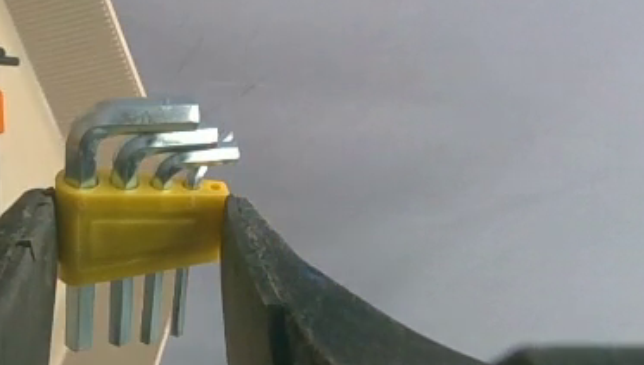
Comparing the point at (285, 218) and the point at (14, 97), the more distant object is the point at (285, 218).
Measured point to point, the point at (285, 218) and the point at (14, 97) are 356 mm apart.
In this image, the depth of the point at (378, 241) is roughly 622 mm.
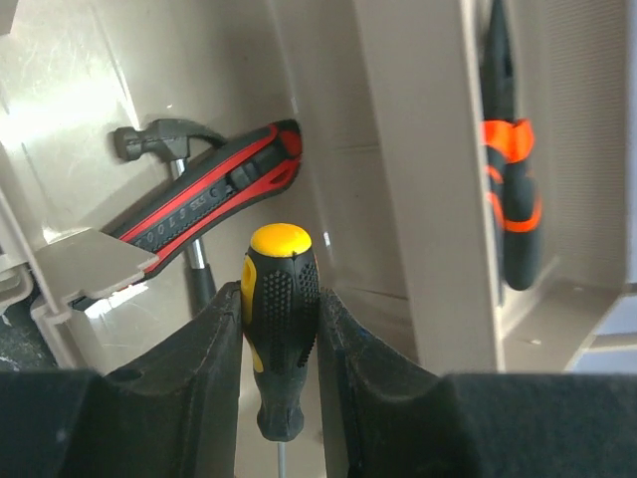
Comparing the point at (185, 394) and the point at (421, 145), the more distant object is the point at (421, 145).
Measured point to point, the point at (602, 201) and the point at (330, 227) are 178 mm apart.
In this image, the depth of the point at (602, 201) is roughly 284 mm.
